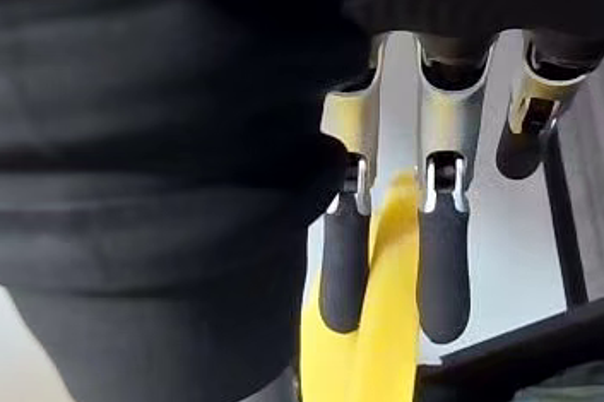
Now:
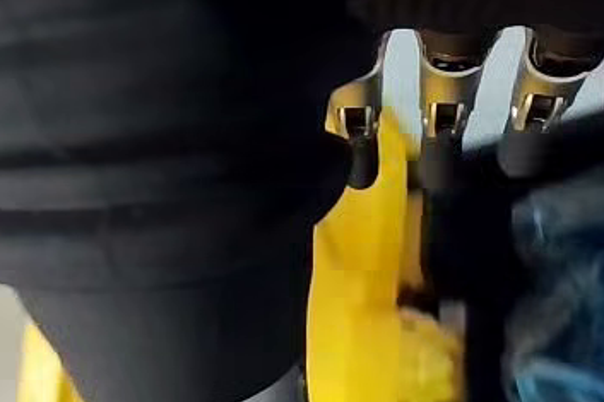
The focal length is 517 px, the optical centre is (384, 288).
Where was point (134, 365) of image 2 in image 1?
on the gripper
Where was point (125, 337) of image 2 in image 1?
on the gripper
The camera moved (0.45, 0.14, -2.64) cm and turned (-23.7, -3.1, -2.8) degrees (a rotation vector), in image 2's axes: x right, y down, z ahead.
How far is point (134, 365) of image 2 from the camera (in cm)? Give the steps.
In image 1: it moves with the camera, so can't triangulate
Depth: about 5.3 cm
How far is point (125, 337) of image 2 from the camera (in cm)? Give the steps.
In image 1: it moves with the camera, so can't triangulate
Depth: about 5.2 cm
